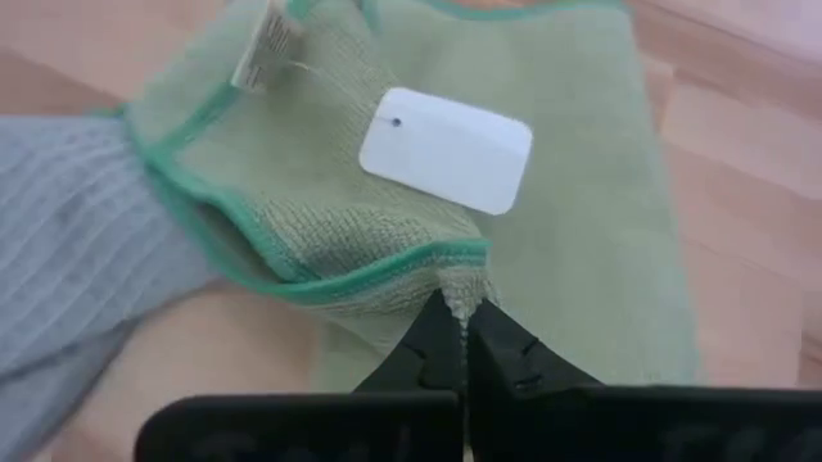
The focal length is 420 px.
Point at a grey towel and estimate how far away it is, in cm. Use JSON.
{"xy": [100, 258], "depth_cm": 14.6}
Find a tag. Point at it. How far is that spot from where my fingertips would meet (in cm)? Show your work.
Where the fingertips would meet: pixel (452, 303), depth ≈ 10.9 cm
Tag: pixel (270, 51), depth ≈ 16.3 cm
Ahead = object depth − fingertip depth = 16.3 − 10.9 = 5.4 cm
Right of the fingertips ≈ -6.6 cm
Down from the fingertips ≈ -9.0 cm
Distance = √(ahead² + right² + down²) = √(5.4² + (-6.6)² + (-9.0)²) = 12.4 cm
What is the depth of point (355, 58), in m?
0.173
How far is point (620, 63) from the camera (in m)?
0.201
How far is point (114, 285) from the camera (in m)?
0.148
